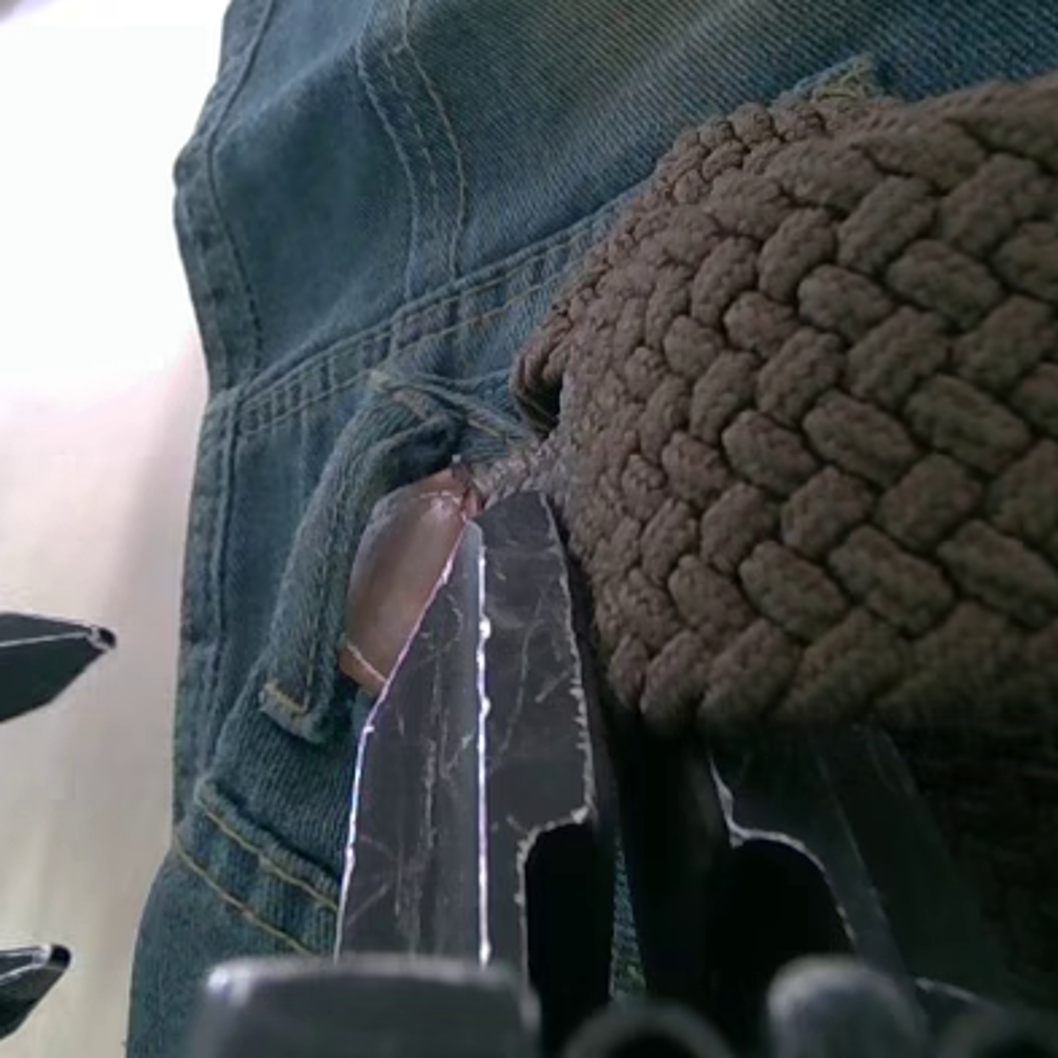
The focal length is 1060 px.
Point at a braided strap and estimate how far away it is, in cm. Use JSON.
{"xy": [957, 397], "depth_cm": 5.8}
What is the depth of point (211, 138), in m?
0.283
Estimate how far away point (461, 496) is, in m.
0.168
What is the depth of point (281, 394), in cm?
23.6
